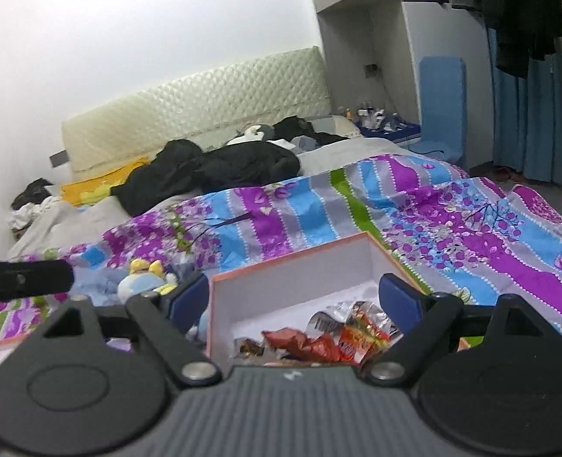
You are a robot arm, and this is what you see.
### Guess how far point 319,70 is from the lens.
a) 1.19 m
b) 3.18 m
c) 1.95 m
c

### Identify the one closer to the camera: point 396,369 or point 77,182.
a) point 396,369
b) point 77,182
a

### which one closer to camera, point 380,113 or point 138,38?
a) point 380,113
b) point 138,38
b

